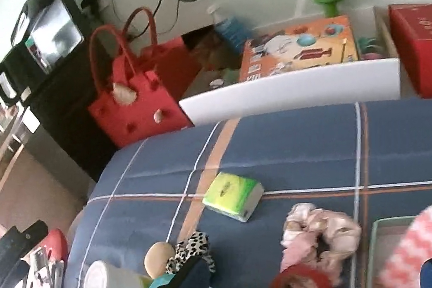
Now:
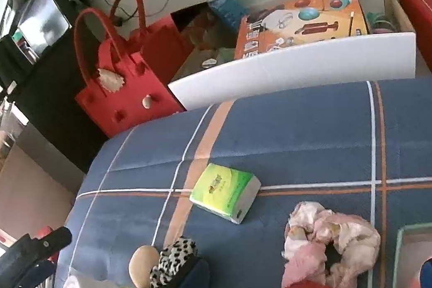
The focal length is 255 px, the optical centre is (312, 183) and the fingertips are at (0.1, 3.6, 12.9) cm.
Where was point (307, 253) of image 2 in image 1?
[302, 241]
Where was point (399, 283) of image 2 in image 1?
[375, 265]
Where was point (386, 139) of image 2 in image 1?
[370, 152]
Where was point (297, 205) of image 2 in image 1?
[294, 206]
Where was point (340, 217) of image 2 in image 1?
[328, 213]
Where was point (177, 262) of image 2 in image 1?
[194, 250]
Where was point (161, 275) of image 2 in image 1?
[177, 264]
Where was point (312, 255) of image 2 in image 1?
[305, 242]
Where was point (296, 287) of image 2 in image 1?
[292, 270]
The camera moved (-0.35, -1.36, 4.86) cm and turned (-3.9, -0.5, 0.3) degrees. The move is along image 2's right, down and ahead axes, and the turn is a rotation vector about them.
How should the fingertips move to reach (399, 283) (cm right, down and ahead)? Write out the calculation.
In image 1: (375, 265)
Lens distortion: too large to triangulate
Depth by eye ≈ 16.4 cm
Right of the camera ≈ 6.2 cm
Down from the camera ≈ 7.1 cm
From the fingertips = (right, down, depth) - fingertips = (6.2, 7.1, 16.4) - (0.1, 3.6, 12.9) = (6.1, 3.5, 3.5) cm
If I closed now, would that point be between the fingertips? no
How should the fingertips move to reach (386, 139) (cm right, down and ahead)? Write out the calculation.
In image 1: (370, 152)
Lens distortion: too large to triangulate
Depth by eye ≈ 24.4 cm
Right of the camera ≈ 7.4 cm
Down from the camera ≈ -4.4 cm
From the fingertips = (right, down, depth) - fingertips = (7.4, -4.4, 24.4) - (0.1, 3.6, 12.9) = (7.3, -8.0, 11.5) cm
If I closed now, would that point be between the fingertips? no
